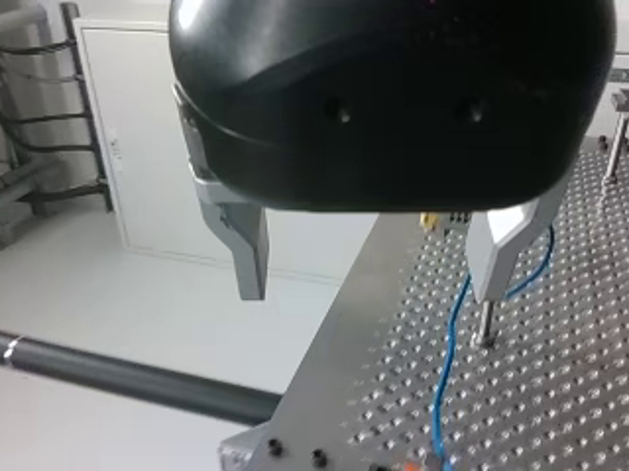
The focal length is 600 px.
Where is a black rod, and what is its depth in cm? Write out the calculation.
Position in the image: (232, 403)
Endpoints: (84, 385), (91, 353)
Apparent size = sqrt((91 - 84)**2 + (385 - 353)**2) = 33 px
Real size ~ 2.7 cm
Depth = focal length * real size / apparent size = 600 * 2.7 / 33 = 49.1 cm
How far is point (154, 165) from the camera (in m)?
1.77
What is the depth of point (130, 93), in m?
1.67
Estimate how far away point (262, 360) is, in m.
1.53
